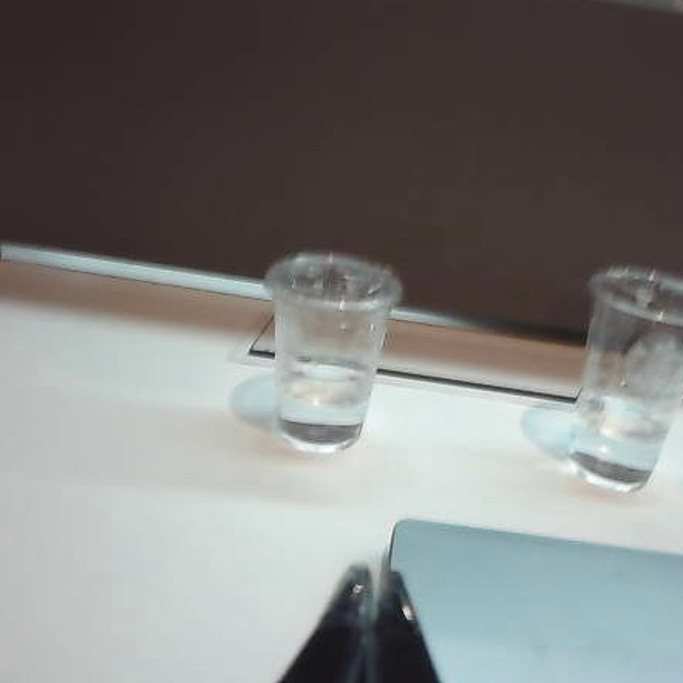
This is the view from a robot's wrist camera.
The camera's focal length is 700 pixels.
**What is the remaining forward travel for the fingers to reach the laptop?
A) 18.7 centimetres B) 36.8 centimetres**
A) 18.7 centimetres

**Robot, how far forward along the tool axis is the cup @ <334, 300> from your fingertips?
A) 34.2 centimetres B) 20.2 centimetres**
A) 34.2 centimetres

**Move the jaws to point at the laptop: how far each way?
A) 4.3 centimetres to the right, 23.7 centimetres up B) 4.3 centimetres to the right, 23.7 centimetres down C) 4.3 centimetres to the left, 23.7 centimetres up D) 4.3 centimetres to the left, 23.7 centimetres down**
B) 4.3 centimetres to the right, 23.7 centimetres down

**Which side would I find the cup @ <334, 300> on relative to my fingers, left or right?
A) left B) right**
A) left

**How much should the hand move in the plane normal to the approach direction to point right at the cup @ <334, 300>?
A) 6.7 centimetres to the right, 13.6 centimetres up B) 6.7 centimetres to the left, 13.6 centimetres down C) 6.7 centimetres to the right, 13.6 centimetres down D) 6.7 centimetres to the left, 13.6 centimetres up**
B) 6.7 centimetres to the left, 13.6 centimetres down

